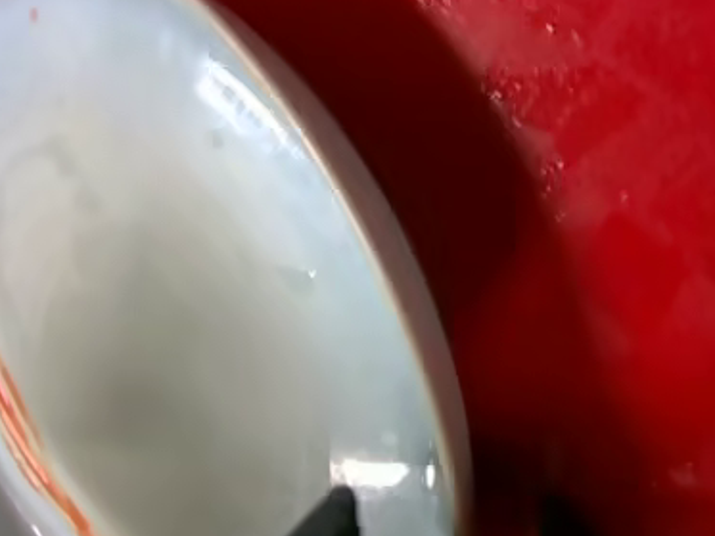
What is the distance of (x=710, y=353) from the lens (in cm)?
7.2

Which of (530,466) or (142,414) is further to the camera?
(142,414)

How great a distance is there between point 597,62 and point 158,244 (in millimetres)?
83

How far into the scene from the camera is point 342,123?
0.095 metres

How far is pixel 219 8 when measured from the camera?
0.318 feet

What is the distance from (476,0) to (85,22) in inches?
2.80

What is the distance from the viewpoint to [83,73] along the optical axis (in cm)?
11.9

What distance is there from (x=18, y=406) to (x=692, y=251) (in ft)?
0.558

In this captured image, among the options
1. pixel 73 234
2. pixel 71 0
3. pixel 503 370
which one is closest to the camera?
pixel 503 370

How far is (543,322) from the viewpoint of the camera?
0.084 meters

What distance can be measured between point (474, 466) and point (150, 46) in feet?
0.280

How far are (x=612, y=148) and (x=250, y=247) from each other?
0.059 meters

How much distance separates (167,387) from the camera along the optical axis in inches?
5.19

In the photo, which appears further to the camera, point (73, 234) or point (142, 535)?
point (142, 535)

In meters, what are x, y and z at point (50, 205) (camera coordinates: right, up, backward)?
(-0.062, 0.013, -0.138)

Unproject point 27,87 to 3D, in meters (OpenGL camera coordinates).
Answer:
(-0.063, 0.035, -0.131)

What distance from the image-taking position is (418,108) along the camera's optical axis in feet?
0.285

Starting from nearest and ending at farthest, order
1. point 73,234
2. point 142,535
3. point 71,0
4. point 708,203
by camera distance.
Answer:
point 708,203
point 71,0
point 73,234
point 142,535

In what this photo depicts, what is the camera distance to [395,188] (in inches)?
3.64

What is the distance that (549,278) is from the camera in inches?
3.24

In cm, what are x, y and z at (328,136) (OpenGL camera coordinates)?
(-0.4, 1.9, -9.1)

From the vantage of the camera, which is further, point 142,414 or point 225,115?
point 142,414
